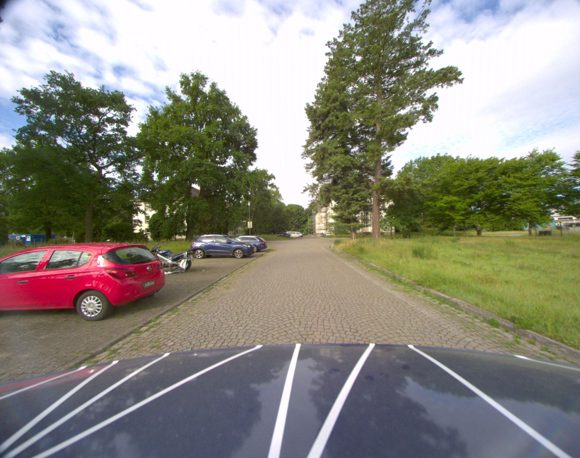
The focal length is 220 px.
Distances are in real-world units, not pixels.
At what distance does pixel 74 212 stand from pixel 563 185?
5242cm

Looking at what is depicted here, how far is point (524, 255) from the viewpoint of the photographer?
10707 mm

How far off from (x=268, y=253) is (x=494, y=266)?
49.1 ft

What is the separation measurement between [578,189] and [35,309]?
37318 millimetres

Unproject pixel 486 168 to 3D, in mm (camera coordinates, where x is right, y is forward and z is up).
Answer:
(24831, 26750, 7588)

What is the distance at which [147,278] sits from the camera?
5.09 metres

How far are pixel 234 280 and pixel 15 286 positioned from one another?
206 inches

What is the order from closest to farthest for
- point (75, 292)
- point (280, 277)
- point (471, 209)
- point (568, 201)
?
point (75, 292) < point (280, 277) < point (568, 201) < point (471, 209)

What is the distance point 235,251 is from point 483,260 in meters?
13.4

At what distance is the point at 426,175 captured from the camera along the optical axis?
42448 mm

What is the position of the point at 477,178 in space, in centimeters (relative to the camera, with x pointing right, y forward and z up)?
(2321, 2622, 621)

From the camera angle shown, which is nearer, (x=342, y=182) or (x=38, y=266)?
(x=38, y=266)

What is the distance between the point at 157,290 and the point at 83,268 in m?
1.49

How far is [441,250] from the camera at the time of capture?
12.5 metres

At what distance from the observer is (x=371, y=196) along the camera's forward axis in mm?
28353

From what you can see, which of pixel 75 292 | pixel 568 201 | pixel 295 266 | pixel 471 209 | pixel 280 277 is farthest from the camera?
pixel 471 209

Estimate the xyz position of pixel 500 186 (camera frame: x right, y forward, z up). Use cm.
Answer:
(2690, 2688, 537)

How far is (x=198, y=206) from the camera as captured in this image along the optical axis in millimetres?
31457

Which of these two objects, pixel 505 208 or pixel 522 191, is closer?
pixel 522 191

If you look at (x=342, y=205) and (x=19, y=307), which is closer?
(x=19, y=307)

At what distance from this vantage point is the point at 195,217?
105 ft

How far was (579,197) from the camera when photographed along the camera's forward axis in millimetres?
21102

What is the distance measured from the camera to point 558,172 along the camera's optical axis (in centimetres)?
2245
